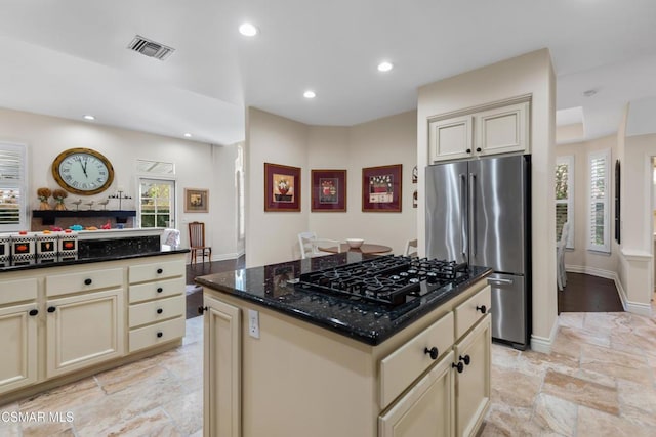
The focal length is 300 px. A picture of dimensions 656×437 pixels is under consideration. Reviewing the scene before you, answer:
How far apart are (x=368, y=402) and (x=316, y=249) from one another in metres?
3.99

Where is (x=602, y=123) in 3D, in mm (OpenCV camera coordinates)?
(4359, -1516, 4723)

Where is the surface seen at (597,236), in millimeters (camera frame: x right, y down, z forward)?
(5155, 354, 5691)

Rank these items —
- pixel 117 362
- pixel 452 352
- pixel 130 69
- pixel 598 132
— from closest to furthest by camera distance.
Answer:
pixel 452 352 → pixel 117 362 → pixel 130 69 → pixel 598 132

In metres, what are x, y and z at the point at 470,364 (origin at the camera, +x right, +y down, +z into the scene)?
(0.72, 0.74, 1.50)

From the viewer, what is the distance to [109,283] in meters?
2.26

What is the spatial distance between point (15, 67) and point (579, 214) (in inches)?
365

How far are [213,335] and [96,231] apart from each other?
1758 millimetres

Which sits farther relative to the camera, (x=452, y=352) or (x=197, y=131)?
(x=197, y=131)

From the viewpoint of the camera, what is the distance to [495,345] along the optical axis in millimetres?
2811

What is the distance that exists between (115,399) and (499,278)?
10.4 feet

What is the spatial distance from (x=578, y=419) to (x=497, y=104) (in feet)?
8.26

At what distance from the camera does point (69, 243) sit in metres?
2.22

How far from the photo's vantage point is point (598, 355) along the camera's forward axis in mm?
2605

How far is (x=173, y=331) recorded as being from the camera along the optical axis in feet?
8.75

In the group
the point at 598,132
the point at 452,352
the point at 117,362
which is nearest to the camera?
the point at 452,352

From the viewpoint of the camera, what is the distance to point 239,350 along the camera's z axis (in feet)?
4.13

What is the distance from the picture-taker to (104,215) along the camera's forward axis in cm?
589

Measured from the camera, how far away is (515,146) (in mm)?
2719

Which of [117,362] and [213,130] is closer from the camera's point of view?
[117,362]

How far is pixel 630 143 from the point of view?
401 cm

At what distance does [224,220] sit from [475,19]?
6971 millimetres
